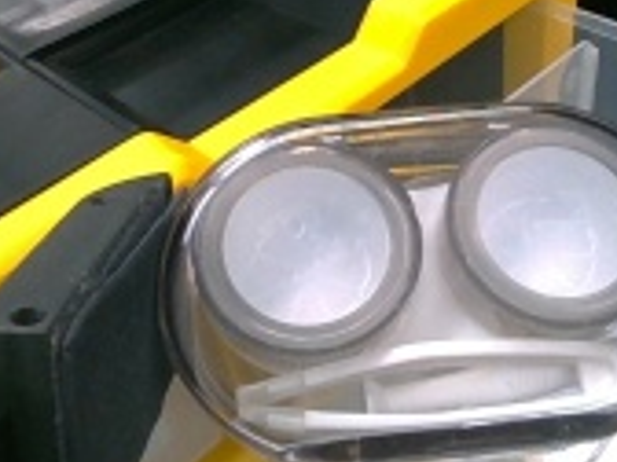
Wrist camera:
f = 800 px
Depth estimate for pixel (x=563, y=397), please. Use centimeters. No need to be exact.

About 8cm from the camera.

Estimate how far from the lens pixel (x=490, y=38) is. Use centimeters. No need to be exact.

22cm or so.

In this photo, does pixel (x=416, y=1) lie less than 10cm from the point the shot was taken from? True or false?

False.

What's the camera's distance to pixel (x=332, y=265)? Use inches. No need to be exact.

Roughly 3in from the viewpoint.

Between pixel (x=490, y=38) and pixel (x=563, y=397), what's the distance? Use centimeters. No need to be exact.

That's roughly 16cm.

